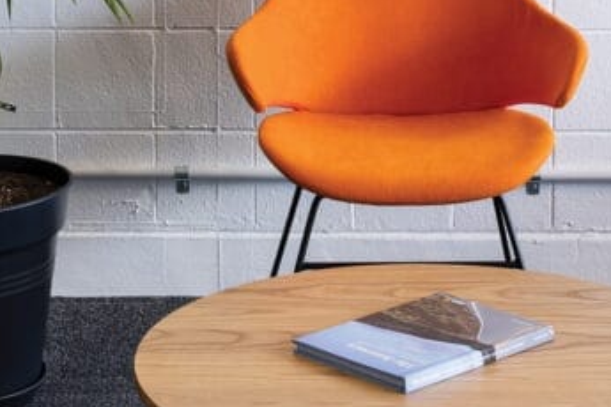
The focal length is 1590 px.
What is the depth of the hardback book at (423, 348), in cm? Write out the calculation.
Edge pixels: (294, 350), (554, 331)
True size ≈ 32.5 cm
Size in pixels = √((554 - 294)² + (350 - 331)²) = 261 px
Depth = focal length · true size / size in pixels = 1590 · 32.5 / 261 = 198.0 cm
